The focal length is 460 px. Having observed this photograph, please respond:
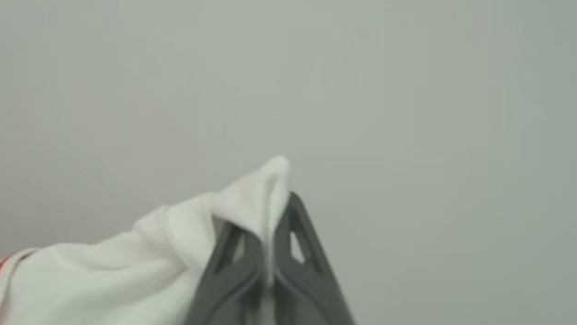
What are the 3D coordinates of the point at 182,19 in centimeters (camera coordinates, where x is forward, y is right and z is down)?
(33.6, -7.9, -10.7)

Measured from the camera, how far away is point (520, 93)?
340 mm

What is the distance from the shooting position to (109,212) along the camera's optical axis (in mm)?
388

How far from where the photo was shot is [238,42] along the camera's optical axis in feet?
1.112

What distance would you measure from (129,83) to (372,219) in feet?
0.736

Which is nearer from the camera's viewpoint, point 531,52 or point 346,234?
point 531,52

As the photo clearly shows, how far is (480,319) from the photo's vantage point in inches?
15.75

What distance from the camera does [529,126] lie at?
34.8 centimetres

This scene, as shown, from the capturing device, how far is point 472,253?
1.253ft

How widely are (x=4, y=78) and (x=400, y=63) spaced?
0.313 m

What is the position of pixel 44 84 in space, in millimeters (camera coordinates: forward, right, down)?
(356, -198, -64)

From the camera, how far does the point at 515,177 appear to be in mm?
360

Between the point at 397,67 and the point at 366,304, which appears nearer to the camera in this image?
the point at 397,67

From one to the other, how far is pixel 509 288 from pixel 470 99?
0.169 meters

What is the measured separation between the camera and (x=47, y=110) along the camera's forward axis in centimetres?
36.3

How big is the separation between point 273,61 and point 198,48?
0.189 ft

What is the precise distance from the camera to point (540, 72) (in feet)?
1.099

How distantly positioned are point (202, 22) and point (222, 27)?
15mm

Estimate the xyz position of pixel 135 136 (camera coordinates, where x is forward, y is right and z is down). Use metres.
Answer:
(0.365, -0.125, -0.022)

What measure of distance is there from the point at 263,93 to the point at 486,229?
211 mm
